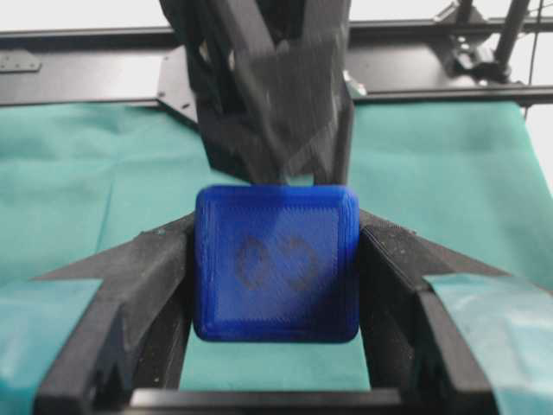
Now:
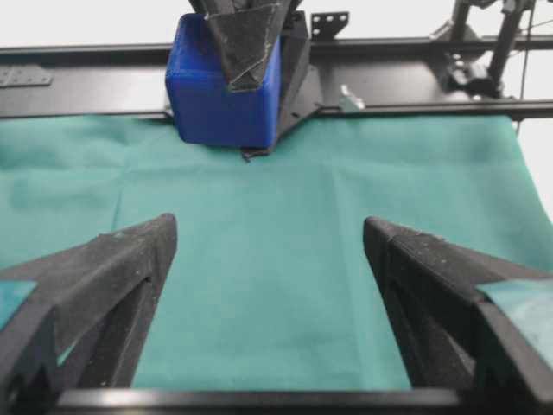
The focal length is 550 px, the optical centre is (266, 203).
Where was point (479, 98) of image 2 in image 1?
[486, 84]
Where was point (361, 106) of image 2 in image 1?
[363, 93]
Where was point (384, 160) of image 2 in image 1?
[387, 149]
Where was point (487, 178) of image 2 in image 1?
[494, 168]
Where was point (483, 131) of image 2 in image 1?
[489, 118]
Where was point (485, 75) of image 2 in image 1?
[491, 59]
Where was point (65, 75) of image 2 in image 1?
[54, 61]
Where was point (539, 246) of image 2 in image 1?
[548, 240]
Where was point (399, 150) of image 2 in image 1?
[402, 139]
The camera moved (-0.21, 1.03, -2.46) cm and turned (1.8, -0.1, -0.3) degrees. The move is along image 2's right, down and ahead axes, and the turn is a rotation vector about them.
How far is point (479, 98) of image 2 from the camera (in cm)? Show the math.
In image 1: (486, 84)
Lens distortion: small
With the camera's turn undone = (486, 84) rotated by (-1.8, 0.1, 0.3) degrees = (486, 103)
Shift in x = 486 − 479 = 7 px, too small to triangulate
Estimated depth ≈ 72.3 cm
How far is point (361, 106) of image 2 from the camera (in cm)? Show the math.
In image 1: (363, 93)
Lens distortion: small
With the camera's turn undone = (363, 93) rotated by (-1.8, 0.1, 0.3) degrees = (364, 111)
Shift in y = 111 − 106 = 5 px, too small to triangulate
Estimated depth ≈ 68.1 cm
